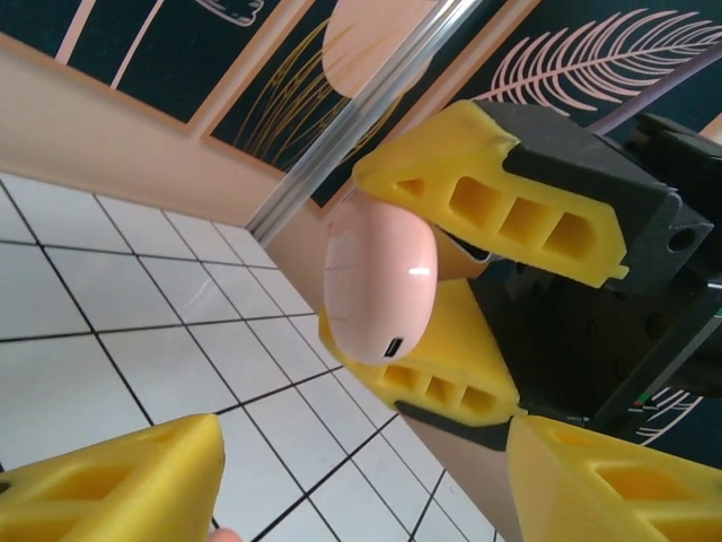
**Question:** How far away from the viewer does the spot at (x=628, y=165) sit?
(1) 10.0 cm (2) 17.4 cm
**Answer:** (1) 10.0 cm

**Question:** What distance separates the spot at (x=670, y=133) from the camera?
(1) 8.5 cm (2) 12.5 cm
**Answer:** (2) 12.5 cm

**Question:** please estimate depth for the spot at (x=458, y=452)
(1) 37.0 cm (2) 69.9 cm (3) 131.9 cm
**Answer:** (2) 69.9 cm

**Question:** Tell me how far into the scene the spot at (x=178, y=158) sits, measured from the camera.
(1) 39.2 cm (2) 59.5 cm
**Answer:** (2) 59.5 cm

